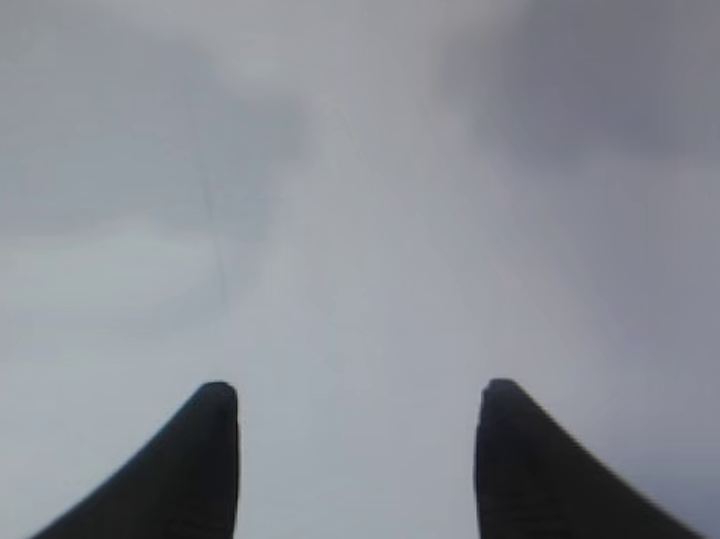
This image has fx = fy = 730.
How far is the surface at (79, 330) from the surface at (26, 209)? Answer in a sentence. Answer: In the real scene, the surface at (79, 330) and the surface at (26, 209) are separated by 0.045m, point to point.
What is the depth value of the surface at (26, 209)? Answer in a sentence. Answer: Relative to the camera, the surface at (26, 209) sits at a depth of 0.248m.
How far is it from the surface at (250, 378) over to the surface at (64, 276)? Answer in a sentence. Answer: The straight-line distance between the surface at (250, 378) and the surface at (64, 276) is 0.073m.
I want to know how far the surface at (64, 276) is from the camera. Answer in a sentence. Answer: In this image, the depth of the surface at (64, 276) is roughly 0.253m.
Estimate how far from the lens the surface at (551, 211) is. Answer in a sentence. Answer: The z-distance from the camera to the surface at (551, 211) is 0.264m.
Checking: how far is the surface at (514, 244) from the surface at (490, 14)? Answer in a sentence. Answer: The distance separating the surface at (514, 244) and the surface at (490, 14) is roughly 0.081m.
Give me the depth of the surface at (250, 378). Answer in a sentence. Answer: The estimated depth of the surface at (250, 378) from the camera is 0.264m.
